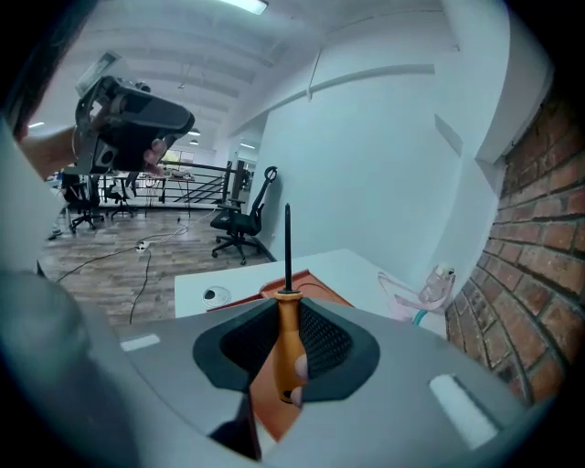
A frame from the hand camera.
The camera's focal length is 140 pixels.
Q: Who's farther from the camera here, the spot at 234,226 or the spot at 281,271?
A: The spot at 234,226
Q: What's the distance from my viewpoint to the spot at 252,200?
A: 2.24 meters
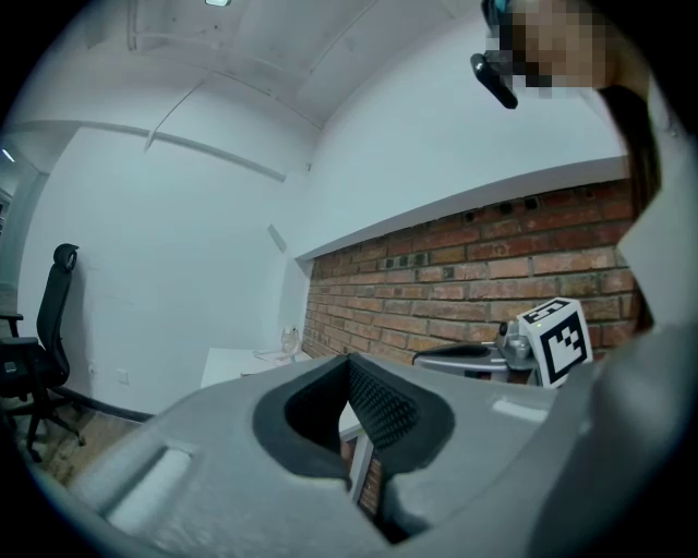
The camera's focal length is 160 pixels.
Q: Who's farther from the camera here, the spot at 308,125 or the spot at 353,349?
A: The spot at 308,125
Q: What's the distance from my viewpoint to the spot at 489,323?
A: 0.36 meters
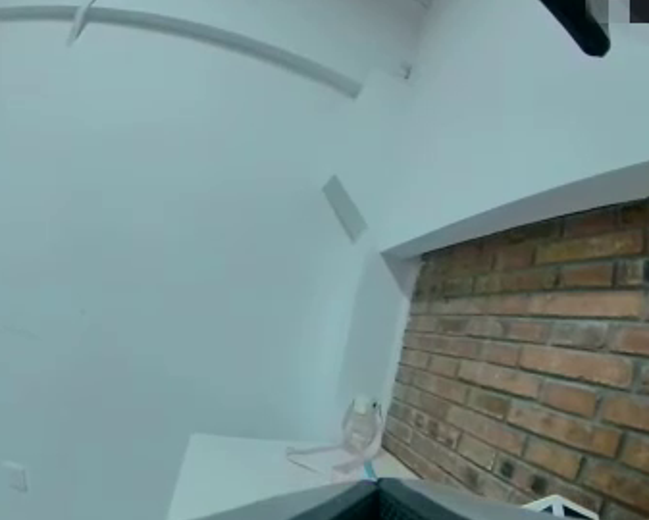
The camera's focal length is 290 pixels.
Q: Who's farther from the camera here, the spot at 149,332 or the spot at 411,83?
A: The spot at 411,83
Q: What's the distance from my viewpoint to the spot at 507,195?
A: 0.51 meters
